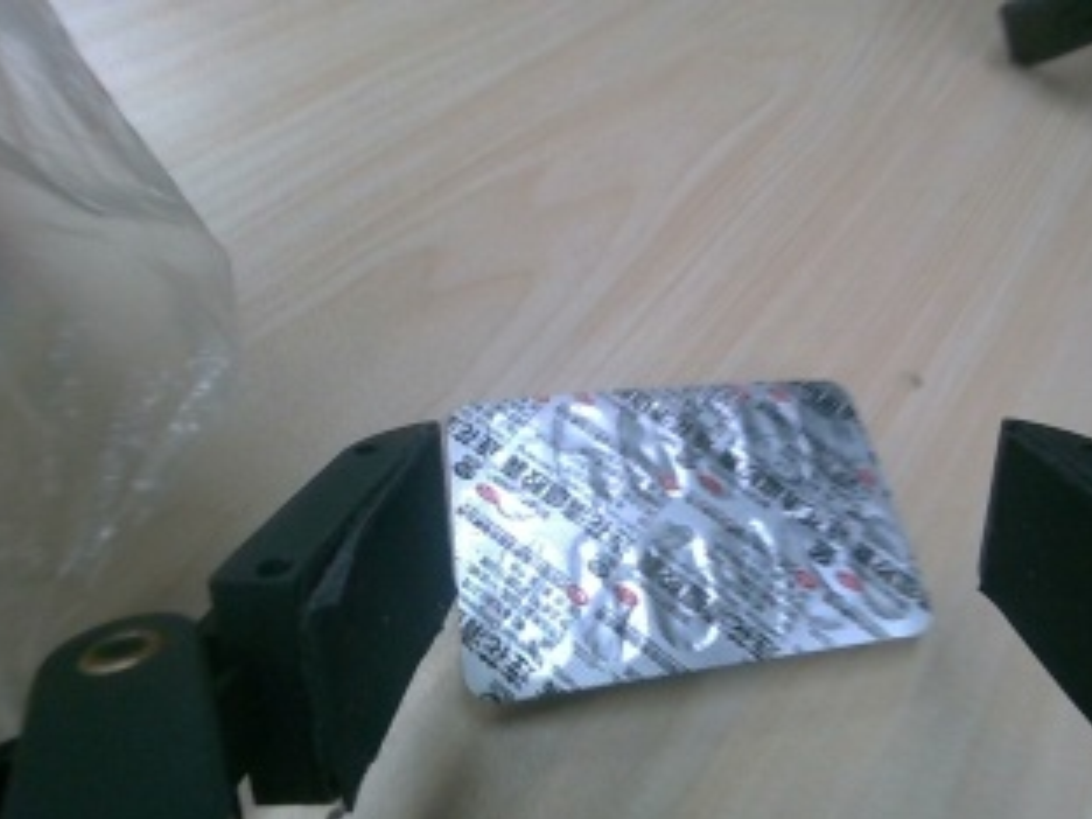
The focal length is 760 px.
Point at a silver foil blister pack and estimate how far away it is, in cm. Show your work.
Pixel: (684, 540)
Edges: (657, 391), (700, 667)
Apparent size = √((700 − 657)² + (667 − 391)²) = 279 px
Real size ≈ 5.4 cm
Distance = focal length × real size / apparent size = 760 × 5.4 / 279 = 14.7 cm
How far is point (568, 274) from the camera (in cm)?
18.3
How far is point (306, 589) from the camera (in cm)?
6.5
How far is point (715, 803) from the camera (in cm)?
12.5
